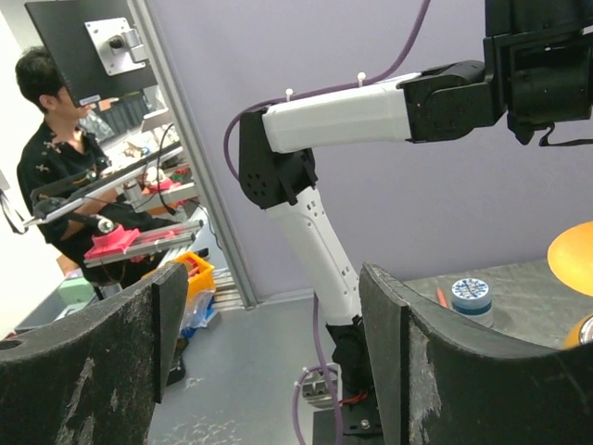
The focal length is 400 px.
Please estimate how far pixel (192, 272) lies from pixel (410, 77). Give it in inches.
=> about 31 inches
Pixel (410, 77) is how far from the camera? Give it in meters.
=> about 0.37 meters
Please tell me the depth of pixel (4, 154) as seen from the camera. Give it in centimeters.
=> about 265 centimeters
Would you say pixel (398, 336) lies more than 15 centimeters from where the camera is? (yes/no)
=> no
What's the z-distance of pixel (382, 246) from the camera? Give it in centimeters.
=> about 86 centimeters
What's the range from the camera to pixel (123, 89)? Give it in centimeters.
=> about 92 centimeters
